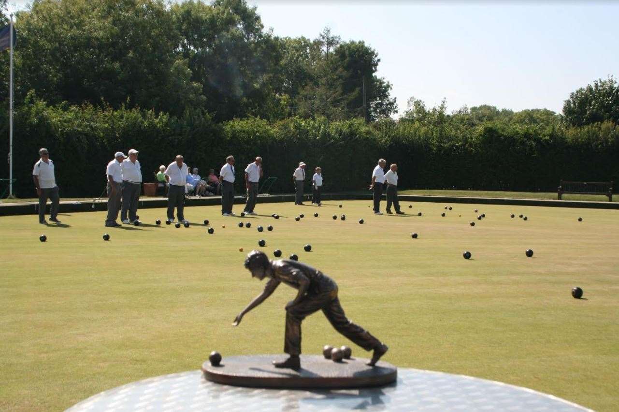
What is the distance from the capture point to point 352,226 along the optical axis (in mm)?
19875

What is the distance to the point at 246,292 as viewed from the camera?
8984mm

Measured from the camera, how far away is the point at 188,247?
1398cm

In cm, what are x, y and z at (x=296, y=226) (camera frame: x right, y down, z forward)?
(-31, 48, 1977)

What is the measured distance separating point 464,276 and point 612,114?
45.3 metres

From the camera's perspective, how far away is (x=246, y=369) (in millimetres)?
4535

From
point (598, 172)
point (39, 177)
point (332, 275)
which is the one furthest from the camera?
point (598, 172)

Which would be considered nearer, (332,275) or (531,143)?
(332,275)

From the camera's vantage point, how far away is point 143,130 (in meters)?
32.7

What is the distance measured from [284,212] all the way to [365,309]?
18027 mm

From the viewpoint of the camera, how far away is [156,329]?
23.1ft

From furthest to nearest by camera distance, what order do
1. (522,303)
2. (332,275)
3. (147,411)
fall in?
(332,275) > (522,303) > (147,411)

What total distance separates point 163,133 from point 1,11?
42.5ft

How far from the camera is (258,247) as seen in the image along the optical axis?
14125mm

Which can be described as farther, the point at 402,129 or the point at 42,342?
the point at 402,129

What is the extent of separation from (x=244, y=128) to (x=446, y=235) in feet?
68.1

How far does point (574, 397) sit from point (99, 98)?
1534 inches

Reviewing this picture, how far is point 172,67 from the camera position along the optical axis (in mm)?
45000

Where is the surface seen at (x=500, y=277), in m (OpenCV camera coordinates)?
(2.43, 0.91, 10.59)

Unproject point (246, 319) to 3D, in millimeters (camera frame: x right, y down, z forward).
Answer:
(-569, 1027, 7547)

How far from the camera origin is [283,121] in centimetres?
3988

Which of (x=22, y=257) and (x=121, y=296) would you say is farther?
(x=22, y=257)

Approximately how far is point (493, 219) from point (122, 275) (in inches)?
592
